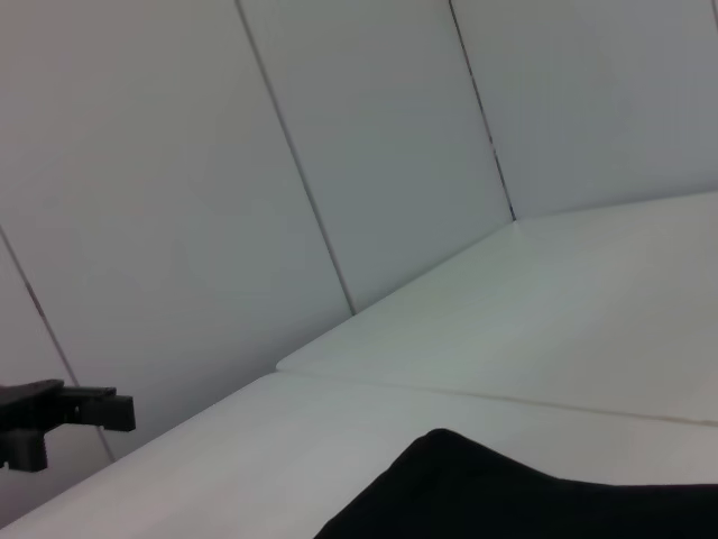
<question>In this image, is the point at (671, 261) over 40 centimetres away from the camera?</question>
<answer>yes</answer>
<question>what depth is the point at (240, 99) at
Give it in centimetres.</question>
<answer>I'd say 94.5 centimetres.</answer>
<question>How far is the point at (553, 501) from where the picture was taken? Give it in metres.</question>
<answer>Looks like 0.435 metres.</answer>
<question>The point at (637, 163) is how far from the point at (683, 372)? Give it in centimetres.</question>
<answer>About 61.1 centimetres apart.</answer>
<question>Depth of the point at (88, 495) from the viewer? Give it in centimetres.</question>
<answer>Depth: 72.0 centimetres.</answer>
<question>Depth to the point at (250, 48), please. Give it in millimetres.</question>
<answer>It's roughly 956 millimetres from the lens.</answer>
